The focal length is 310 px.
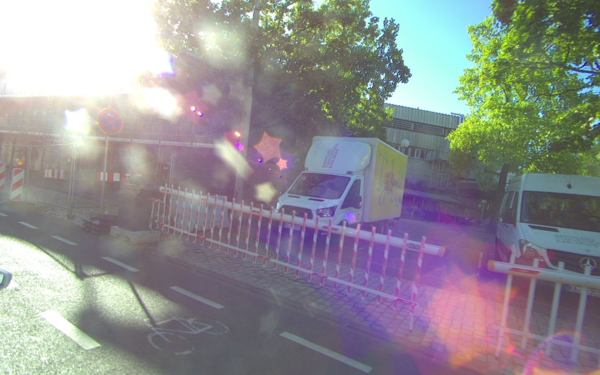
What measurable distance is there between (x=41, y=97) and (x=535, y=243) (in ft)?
101

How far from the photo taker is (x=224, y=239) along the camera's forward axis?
8366 mm

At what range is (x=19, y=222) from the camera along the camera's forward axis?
24.6 ft

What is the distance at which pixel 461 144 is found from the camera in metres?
20.3

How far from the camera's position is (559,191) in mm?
6690

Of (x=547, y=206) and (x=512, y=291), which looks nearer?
(x=512, y=291)

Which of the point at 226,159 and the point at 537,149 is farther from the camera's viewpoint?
the point at 537,149

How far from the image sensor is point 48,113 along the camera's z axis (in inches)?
863

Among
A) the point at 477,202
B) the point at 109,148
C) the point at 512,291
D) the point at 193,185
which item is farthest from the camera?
the point at 477,202

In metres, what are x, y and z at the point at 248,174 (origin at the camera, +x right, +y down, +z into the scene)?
(-2.68, -1.05, 15.65)

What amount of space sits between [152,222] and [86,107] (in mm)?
21089

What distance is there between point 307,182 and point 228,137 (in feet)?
17.9

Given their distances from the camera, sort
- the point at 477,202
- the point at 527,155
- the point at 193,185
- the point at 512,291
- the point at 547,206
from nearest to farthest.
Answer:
1. the point at 512,291
2. the point at 547,206
3. the point at 193,185
4. the point at 527,155
5. the point at 477,202

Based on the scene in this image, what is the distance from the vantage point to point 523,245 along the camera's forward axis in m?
6.02

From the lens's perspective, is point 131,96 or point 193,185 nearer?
point 193,185

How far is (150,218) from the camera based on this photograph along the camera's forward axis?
6.83 m

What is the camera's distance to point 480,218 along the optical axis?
4190cm

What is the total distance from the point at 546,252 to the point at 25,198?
14915 mm

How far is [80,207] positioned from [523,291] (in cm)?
1380

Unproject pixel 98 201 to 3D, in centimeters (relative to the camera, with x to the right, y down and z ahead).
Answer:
(-899, 24, 1368)

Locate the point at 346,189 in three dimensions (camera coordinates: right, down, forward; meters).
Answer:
(1.26, -0.17, 8.59)

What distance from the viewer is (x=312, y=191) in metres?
10.5

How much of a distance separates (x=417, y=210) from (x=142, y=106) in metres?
28.3
